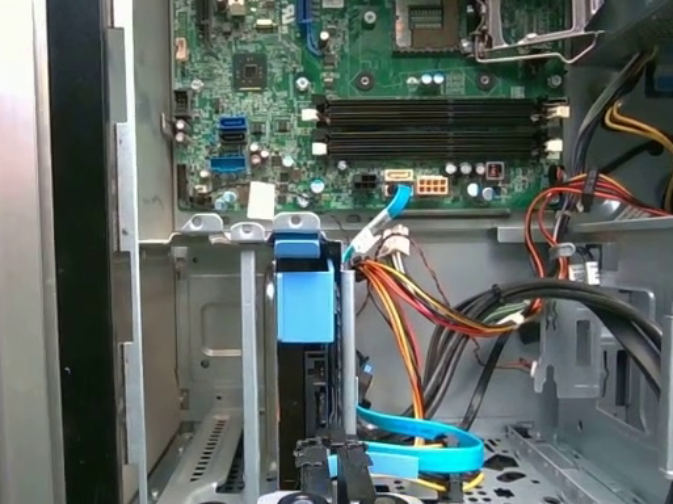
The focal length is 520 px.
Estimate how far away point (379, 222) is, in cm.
28.2
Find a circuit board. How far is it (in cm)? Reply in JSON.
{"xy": [378, 28], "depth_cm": 32.5}
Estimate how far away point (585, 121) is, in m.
0.33
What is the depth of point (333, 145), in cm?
32.4
